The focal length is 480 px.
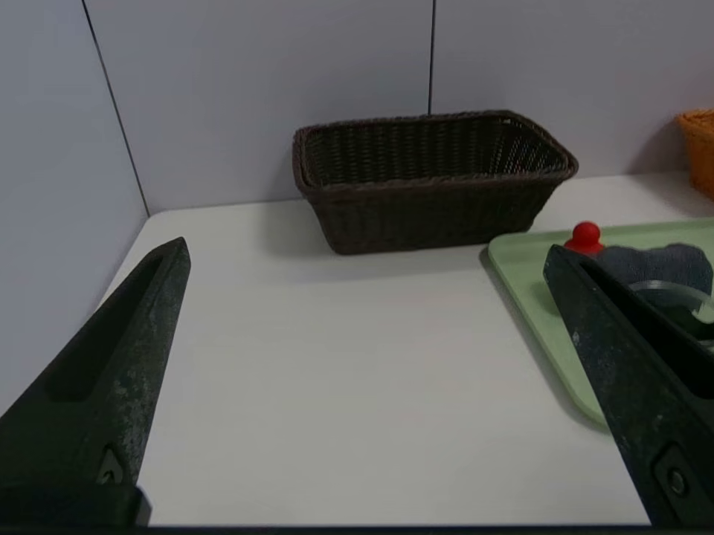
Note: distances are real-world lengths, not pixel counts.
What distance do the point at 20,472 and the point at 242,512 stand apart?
28.1 cm

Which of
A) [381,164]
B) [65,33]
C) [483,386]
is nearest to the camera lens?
[483,386]

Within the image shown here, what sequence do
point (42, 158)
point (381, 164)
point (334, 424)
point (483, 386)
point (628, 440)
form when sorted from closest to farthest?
point (628, 440) < point (334, 424) < point (483, 386) < point (42, 158) < point (381, 164)

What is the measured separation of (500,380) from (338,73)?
41.4 centimetres

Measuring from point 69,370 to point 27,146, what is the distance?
0.422 m

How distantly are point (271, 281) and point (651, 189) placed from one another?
0.527 m

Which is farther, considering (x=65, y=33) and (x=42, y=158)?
(x=65, y=33)

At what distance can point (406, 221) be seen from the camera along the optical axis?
521 millimetres

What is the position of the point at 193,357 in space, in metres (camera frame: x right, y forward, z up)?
(-0.149, 0.425, -0.082)

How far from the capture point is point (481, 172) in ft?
2.192

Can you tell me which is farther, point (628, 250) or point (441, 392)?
point (628, 250)

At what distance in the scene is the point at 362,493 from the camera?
1.032ft

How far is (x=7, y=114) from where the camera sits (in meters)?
0.374

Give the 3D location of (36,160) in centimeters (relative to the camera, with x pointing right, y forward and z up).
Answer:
(-28.8, 41.2, 9.7)

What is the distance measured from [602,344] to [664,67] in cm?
69.1

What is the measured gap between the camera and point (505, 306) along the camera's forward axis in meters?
0.471

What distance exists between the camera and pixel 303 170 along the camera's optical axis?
51.7 cm

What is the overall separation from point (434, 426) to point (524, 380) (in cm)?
8.9

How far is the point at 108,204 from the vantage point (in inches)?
21.83

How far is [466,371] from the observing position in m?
0.402

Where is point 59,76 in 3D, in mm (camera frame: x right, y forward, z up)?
(-298, 459, 191)

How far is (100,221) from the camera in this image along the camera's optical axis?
53.0 cm

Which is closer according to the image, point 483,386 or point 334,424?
point 334,424
